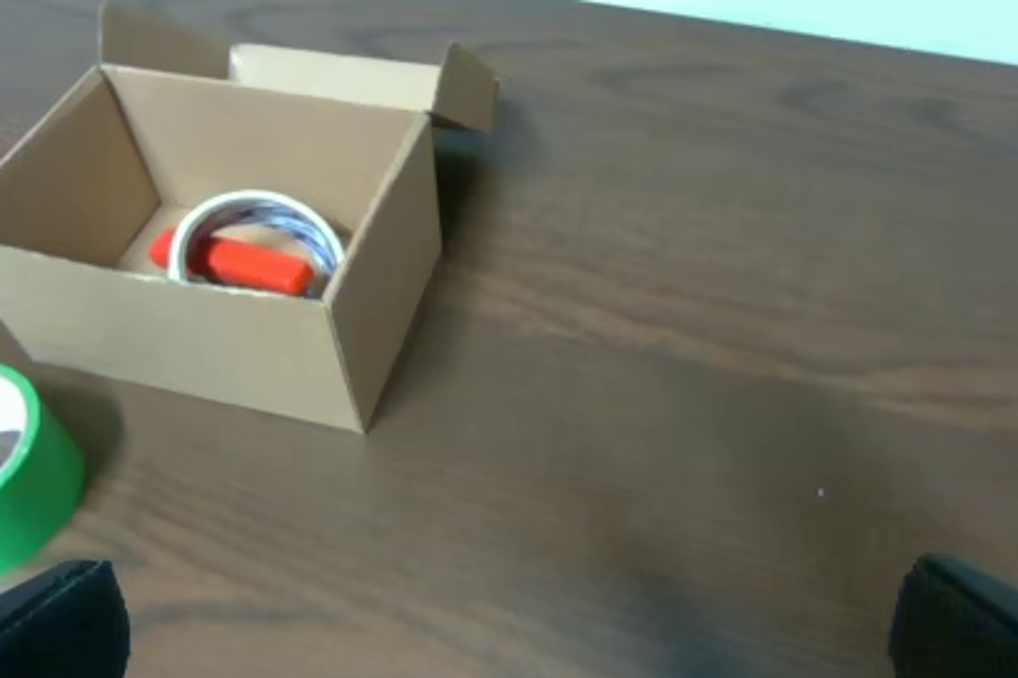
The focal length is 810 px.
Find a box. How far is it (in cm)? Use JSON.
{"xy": [203, 115], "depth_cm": 44.8}
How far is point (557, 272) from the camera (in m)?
0.472
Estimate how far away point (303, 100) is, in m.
0.424
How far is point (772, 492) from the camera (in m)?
0.380
